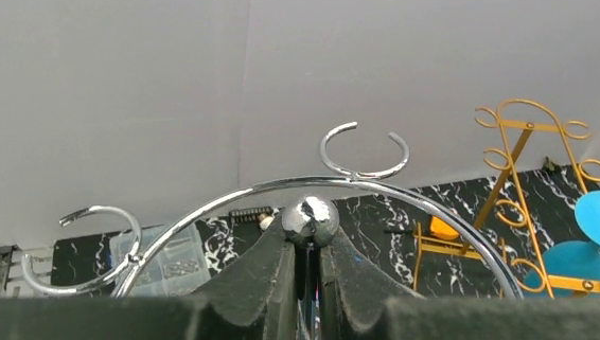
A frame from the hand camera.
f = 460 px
Question: What's the spatial distance between point [170, 138] and point [547, 202], in m?
Answer: Roughly 0.768 m.

Question: Which one is farther, camera-wise: point [136, 329] or point [285, 157]?
Answer: Point [285, 157].

Question: Which one is more in the foreground, point [170, 138] or point [547, 202]?
Answer: Point [170, 138].

Question: Estimate the real-world distance between point [108, 15] and point [83, 201]. In m, please.
Answer: Roughly 0.327 m.

Question: Say how far point [207, 176] is from point [285, 157]. In m, please.
Answer: Roughly 0.134 m.

Question: is the camera less than 1.1 m away from point [83, 201]
True or false?
Answer: True.

